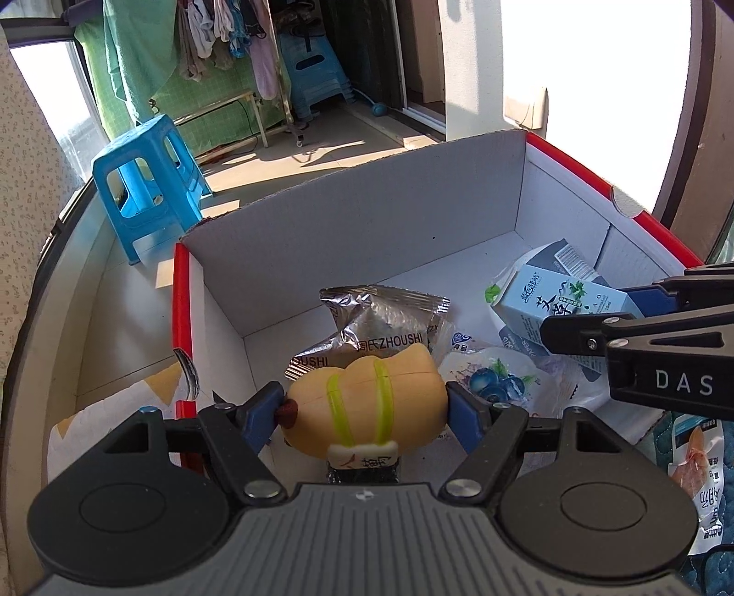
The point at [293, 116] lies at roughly one thousand seven hundred four millimetres from the camera.
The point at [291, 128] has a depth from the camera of one thousand five hundred seventy-one millimetres.
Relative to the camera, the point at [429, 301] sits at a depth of two hundred forty-five millimetres.
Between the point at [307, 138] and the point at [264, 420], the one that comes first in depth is the point at [264, 420].
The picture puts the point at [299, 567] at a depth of thirty-nine millimetres.
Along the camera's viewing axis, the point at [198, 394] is one hundred thirty-five millimetres out.
